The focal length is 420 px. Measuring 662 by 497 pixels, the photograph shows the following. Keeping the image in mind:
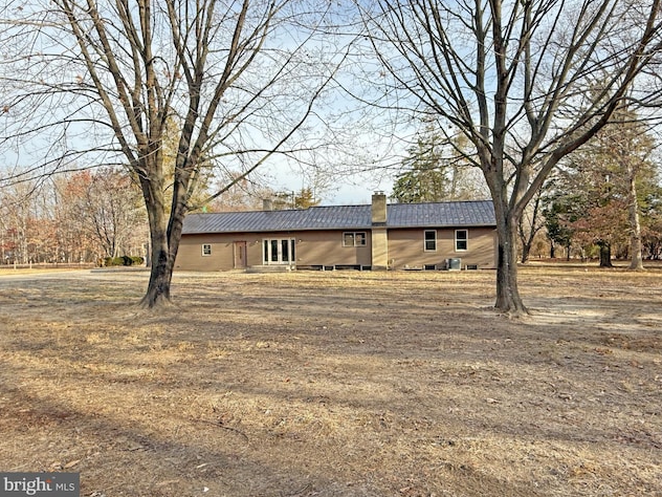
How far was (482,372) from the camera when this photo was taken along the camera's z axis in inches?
184

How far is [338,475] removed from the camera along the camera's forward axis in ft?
8.32

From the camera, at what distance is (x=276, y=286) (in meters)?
15.8

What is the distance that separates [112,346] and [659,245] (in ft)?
143

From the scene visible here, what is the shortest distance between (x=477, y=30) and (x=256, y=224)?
20.2 meters

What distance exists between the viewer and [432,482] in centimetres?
245

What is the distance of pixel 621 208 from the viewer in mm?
24518

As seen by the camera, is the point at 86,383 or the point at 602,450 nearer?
the point at 602,450

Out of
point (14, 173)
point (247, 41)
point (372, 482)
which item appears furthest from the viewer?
point (247, 41)

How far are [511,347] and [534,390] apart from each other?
1.91 meters

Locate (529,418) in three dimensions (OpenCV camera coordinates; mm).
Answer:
(1591, 1365, 3368)

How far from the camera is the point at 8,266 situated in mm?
43079

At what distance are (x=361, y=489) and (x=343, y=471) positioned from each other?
0.22 metres

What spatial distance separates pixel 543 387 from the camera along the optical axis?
415 centimetres

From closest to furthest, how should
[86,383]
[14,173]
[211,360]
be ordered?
[86,383] → [211,360] → [14,173]

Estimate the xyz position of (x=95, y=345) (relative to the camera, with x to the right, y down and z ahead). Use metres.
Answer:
(-3.46, 1.43, 6.21)

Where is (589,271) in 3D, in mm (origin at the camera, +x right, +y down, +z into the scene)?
(14296, 1250, 23227)

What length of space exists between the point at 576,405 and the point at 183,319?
7.03 meters

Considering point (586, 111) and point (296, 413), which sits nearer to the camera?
point (296, 413)

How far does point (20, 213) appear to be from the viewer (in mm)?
37728

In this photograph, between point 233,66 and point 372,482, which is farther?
point 233,66

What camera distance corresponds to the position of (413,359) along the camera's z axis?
5.26 meters

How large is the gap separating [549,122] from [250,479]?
8576 millimetres
